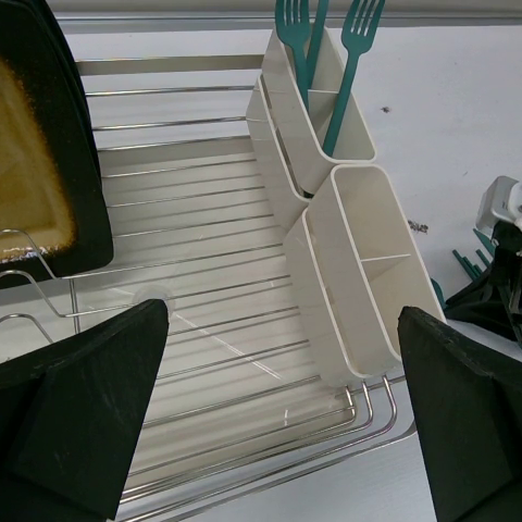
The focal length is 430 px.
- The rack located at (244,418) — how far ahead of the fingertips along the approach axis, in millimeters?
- Ignoring sideways offset, the rack located at (244,418) is ahead of the fingertips along the gripper's axis by 44 millimeters.
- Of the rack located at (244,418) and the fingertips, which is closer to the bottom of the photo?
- The rack located at (244,418) is nearer the bottom of the photo than the fingertips.
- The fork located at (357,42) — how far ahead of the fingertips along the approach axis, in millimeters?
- Ignoring sideways offset, the fork located at (357,42) is ahead of the fingertips along the gripper's axis by 219 millimeters.
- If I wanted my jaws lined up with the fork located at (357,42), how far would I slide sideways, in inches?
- Laterally, the fork located at (357,42) lies away from the gripper tips by 1.8 inches to the right.
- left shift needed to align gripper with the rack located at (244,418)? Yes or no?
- Yes
